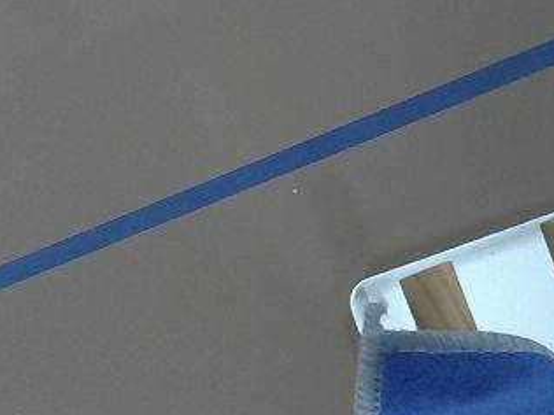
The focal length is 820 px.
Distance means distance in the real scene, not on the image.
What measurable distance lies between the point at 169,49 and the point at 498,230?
16.3 centimetres

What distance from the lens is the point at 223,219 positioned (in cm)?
35.9

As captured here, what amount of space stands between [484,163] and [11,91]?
213 mm

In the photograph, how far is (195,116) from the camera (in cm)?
36.2

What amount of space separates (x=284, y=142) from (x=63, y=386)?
0.148 metres

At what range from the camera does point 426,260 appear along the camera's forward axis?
1.118ft

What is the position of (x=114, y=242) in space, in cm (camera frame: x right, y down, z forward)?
(-7.2, 1.6, 36.7)

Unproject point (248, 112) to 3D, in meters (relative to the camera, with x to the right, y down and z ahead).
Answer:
(-0.012, -0.041, 0.358)

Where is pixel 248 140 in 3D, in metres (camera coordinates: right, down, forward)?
(-0.013, -0.029, 0.358)

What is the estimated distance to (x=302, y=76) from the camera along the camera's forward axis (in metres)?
0.355

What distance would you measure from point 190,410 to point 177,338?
0.032 meters

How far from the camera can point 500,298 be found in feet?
1.096

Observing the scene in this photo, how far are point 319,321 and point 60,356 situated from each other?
11.9 cm

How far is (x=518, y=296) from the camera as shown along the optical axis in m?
0.333

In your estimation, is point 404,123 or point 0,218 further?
point 0,218

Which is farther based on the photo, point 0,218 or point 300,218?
point 0,218

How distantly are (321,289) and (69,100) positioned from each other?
0.465ft

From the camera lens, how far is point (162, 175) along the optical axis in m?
0.364

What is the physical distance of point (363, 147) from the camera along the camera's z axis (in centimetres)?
34.9

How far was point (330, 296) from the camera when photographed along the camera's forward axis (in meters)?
0.349

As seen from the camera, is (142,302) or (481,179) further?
(142,302)
